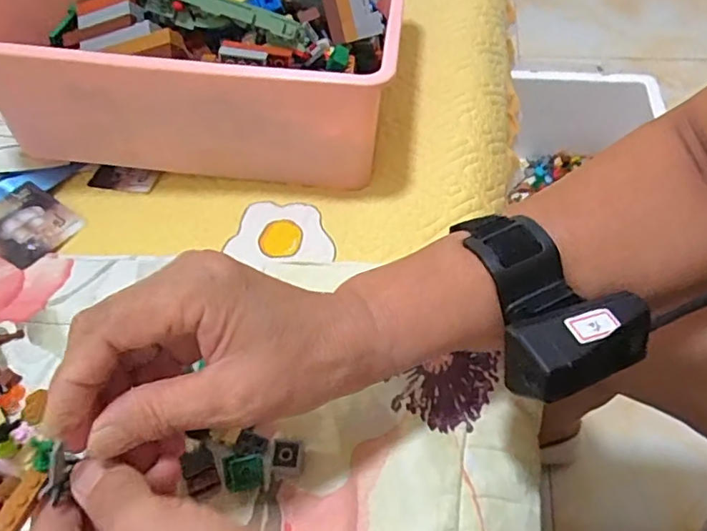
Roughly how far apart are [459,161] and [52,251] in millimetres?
317

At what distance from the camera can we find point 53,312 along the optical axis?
0.381 meters

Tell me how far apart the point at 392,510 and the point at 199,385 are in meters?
0.127

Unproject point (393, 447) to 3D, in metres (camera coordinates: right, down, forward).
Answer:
(0.021, 0.098, 0.304)

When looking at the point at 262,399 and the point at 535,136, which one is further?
the point at 535,136

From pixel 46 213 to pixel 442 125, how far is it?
0.324 m

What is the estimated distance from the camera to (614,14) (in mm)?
1467

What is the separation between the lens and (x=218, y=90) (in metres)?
0.369

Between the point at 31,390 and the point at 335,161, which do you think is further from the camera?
the point at 335,161

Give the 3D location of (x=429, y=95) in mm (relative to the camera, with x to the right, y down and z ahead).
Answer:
(67, -152, 502)

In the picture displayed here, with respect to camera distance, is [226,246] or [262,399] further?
[226,246]

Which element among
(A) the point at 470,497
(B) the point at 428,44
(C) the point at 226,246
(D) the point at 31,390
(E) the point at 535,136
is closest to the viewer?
(A) the point at 470,497

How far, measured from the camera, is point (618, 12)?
147.4 cm

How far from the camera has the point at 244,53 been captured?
1.244ft

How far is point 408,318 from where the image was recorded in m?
0.257

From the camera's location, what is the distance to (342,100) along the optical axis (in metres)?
0.364

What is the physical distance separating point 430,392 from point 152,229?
243 millimetres

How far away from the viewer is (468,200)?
424 mm

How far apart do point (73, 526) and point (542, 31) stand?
1468 mm

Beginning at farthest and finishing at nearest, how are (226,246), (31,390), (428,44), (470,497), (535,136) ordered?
(535,136) → (428,44) → (226,246) → (31,390) → (470,497)

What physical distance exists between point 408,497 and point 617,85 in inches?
33.36

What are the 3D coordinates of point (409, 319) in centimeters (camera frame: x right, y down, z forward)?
(2.6, 2.4, 25.7)

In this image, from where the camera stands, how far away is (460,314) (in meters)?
0.263
